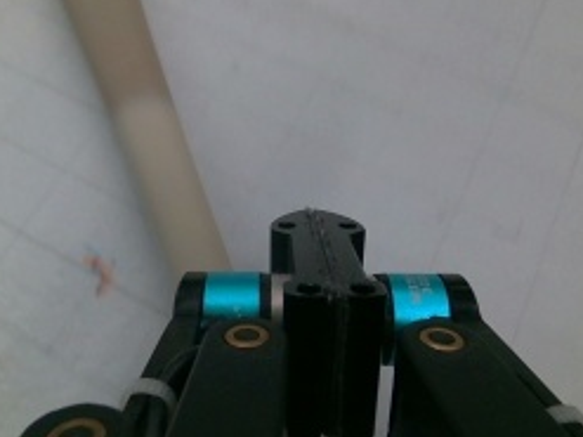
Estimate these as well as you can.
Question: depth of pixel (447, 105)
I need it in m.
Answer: about 0.148 meters

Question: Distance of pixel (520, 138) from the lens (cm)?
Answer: about 14.6 centimeters

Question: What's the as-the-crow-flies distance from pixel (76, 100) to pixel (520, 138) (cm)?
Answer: about 12.4 centimeters

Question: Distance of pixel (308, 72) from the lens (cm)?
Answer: about 15.0 centimeters

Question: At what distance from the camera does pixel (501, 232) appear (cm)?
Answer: about 13.5 centimeters

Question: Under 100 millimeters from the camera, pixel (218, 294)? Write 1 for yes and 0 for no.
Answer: 1

